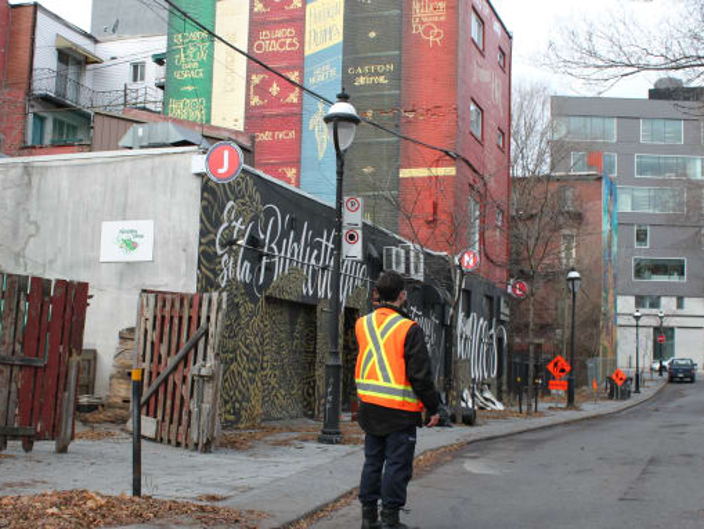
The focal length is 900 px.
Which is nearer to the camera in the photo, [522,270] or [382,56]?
[382,56]

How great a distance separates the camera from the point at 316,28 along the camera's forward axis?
30.4 m

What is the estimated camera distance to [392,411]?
604 cm

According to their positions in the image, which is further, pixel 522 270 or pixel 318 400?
pixel 522 270

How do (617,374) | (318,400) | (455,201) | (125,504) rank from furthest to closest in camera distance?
(617,374) → (455,201) → (318,400) → (125,504)

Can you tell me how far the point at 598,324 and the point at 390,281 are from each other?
4610 centimetres

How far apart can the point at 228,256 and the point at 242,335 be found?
134 centimetres

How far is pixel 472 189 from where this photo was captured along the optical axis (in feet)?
92.2

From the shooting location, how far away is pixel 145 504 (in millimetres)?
6437

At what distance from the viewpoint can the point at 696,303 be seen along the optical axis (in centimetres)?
7973

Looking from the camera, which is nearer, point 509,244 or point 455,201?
point 455,201

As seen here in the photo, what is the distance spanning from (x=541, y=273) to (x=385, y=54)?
1768 cm

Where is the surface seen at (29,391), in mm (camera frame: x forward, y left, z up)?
(9381, 3361, -1320)

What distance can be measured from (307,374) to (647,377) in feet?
188

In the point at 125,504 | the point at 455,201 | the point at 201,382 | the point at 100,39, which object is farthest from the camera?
the point at 100,39

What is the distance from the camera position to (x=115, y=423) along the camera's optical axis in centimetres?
1269

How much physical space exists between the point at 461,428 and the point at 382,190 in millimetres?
12602

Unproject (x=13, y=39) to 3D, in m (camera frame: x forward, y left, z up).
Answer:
(35.90, 13.53, 8.97)

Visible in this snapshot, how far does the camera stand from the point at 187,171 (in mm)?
13417

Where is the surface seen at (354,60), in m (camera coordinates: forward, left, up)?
(29.97, -0.09, 6.78)

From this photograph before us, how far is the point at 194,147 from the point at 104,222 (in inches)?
72.7

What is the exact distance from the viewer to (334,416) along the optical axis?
12671 mm

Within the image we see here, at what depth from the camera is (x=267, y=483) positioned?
839 centimetres
